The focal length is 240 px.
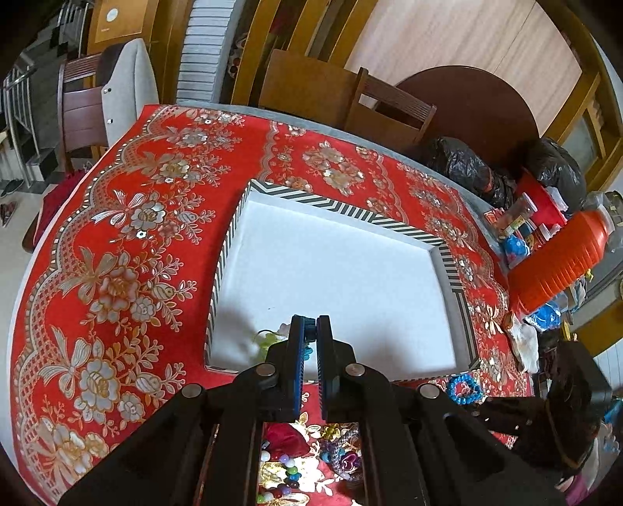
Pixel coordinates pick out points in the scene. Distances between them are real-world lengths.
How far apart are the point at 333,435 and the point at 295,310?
0.136 metres

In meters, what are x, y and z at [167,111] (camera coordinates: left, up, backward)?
(0.315, 0.326, -0.373)

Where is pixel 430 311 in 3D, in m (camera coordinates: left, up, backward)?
(-0.172, -0.073, -0.314)

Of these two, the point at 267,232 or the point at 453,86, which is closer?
the point at 267,232

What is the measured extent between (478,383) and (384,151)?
1.993 feet

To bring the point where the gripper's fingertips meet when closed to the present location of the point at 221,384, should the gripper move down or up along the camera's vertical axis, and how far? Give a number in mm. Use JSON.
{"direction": "down", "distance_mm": 75}

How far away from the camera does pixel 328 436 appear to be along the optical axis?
0.184m

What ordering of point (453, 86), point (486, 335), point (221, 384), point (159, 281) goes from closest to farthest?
point (221, 384), point (159, 281), point (486, 335), point (453, 86)

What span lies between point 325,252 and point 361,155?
34.0cm

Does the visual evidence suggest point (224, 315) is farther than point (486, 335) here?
No

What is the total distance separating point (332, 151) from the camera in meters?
0.484

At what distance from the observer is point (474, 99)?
31.84 inches

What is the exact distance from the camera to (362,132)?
86.8cm

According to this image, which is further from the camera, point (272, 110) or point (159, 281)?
point (272, 110)

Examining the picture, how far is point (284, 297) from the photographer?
0.825ft

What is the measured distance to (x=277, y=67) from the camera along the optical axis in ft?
2.341

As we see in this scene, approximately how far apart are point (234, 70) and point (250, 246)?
1.096 m

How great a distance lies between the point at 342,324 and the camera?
0.257 meters

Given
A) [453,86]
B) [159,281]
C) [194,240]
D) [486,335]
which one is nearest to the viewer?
[159,281]

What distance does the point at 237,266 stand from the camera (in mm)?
253

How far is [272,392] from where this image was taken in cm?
7.4

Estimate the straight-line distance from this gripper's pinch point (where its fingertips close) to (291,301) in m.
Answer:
0.124

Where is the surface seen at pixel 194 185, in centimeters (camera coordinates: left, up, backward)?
(16.8, 10.8, -30.0)

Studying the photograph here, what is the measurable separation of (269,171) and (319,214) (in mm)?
120

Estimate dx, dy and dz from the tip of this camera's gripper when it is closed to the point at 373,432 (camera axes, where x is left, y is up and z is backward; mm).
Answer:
(-17, -12, 79)

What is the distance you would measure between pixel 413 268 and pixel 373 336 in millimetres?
147

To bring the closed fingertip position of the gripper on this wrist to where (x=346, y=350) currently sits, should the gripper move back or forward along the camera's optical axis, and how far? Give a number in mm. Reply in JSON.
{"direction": "back", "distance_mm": 34}
